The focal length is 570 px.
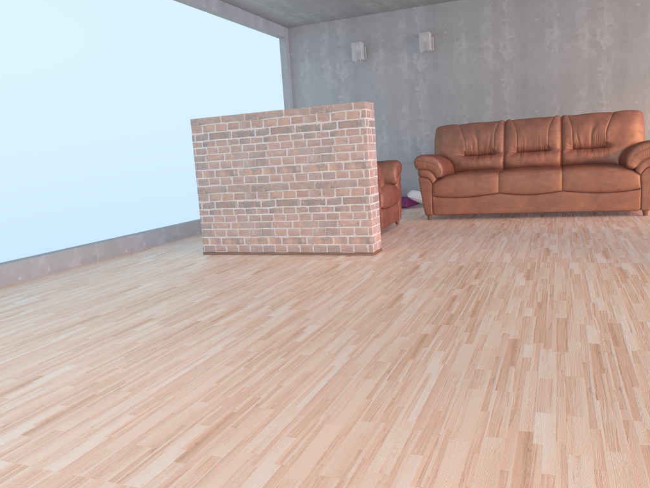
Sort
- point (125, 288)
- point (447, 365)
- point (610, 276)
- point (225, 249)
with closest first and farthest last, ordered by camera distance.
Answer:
point (447, 365)
point (610, 276)
point (125, 288)
point (225, 249)

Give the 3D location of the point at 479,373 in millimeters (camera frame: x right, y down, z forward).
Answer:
(488, 410, 1801)

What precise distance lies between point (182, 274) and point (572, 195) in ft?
11.7

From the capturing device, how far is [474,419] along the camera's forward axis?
150 cm

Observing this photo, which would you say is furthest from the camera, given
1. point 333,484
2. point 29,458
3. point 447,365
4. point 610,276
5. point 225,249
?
point 225,249

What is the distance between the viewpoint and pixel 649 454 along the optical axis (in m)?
1.28

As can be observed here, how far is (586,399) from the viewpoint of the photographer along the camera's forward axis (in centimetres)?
157

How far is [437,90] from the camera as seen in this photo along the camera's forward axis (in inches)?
283

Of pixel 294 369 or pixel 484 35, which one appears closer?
pixel 294 369

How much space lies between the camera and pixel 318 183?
405 centimetres

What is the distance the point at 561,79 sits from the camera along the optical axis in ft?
21.8

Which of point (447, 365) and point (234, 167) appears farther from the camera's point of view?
point (234, 167)

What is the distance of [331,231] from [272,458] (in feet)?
9.11

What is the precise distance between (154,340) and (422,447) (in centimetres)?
138

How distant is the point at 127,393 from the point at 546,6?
21.5 ft

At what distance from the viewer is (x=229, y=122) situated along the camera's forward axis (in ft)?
13.9

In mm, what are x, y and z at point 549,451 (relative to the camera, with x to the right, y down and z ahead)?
(520, 482, 1321)

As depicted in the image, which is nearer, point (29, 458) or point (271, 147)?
point (29, 458)

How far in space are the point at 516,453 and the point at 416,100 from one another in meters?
6.46

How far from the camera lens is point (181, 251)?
4756mm

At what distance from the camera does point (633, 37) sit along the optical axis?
20.7ft

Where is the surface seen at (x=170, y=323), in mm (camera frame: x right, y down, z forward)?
(-708, 365, 2610)

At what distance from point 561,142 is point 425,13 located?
8.23ft
